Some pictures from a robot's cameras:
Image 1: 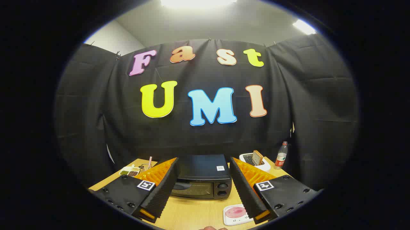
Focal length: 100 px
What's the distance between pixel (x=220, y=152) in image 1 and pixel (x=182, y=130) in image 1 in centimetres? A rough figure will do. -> 35
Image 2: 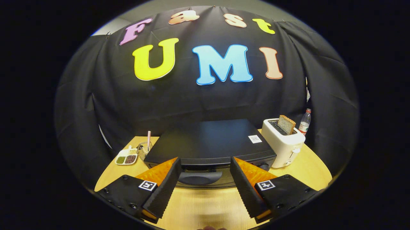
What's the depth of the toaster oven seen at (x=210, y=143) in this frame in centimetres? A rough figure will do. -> 25
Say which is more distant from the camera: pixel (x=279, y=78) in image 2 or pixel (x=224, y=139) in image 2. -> pixel (x=279, y=78) in image 2
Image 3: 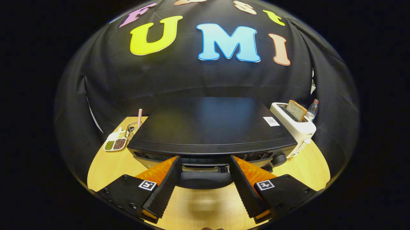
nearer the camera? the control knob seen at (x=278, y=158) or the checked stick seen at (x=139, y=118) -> control knob
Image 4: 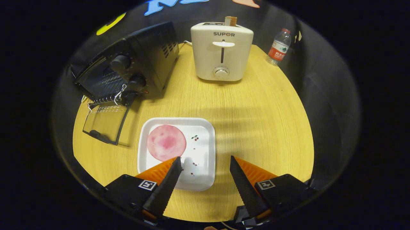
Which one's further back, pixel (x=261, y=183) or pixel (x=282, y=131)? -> pixel (x=282, y=131)
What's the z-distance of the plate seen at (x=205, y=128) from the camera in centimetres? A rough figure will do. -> 20
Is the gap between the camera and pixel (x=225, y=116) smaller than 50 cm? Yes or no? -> yes
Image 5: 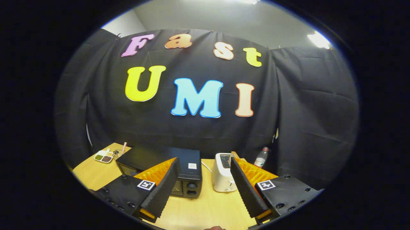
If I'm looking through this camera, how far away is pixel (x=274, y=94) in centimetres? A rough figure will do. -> 82
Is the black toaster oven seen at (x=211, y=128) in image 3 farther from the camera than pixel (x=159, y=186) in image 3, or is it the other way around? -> black toaster oven seen at (x=211, y=128) in image 3
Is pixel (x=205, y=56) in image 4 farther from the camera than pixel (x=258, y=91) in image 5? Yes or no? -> no
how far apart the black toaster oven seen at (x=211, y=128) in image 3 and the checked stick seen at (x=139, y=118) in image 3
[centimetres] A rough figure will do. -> 27
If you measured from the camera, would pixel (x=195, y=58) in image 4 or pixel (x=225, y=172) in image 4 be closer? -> pixel (x=225, y=172) in image 4
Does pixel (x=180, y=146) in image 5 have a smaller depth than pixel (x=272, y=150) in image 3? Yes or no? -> no
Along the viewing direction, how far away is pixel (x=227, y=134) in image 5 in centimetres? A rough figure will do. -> 81
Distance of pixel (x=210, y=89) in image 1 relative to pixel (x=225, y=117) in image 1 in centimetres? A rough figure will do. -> 26
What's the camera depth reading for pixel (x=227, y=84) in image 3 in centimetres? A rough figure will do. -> 53
